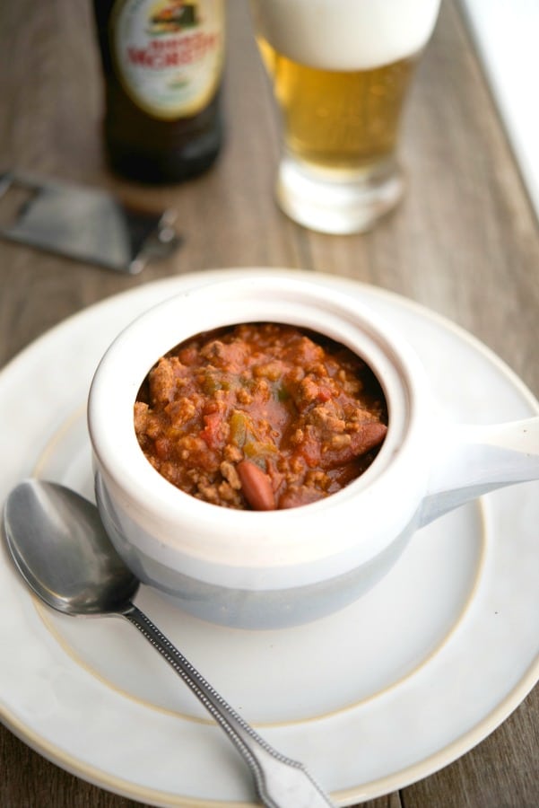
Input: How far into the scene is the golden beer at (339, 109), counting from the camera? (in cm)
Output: 65.4 centimeters.
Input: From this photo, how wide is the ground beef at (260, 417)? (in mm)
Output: 88 millimeters.
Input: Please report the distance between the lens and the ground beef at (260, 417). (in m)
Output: 0.482 meters.
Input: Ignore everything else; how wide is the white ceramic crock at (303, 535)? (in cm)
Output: 11.8 centimeters.
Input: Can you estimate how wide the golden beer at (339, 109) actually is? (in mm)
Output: 61 millimeters.
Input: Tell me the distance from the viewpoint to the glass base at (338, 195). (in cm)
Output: 69.7 centimeters.
